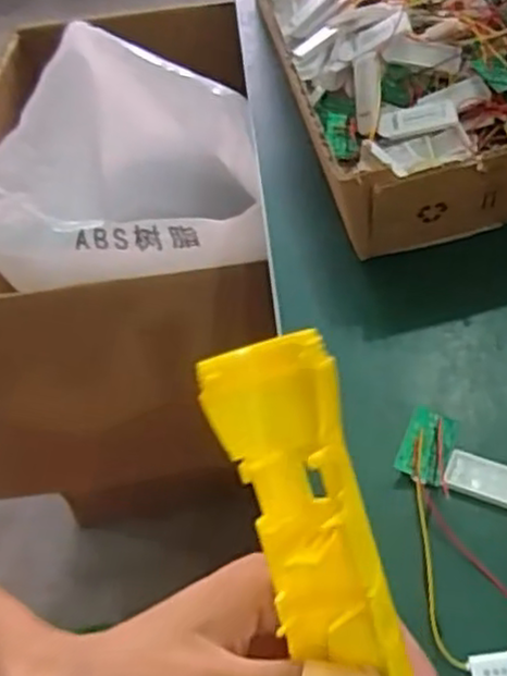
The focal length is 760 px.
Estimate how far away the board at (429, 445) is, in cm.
39.7
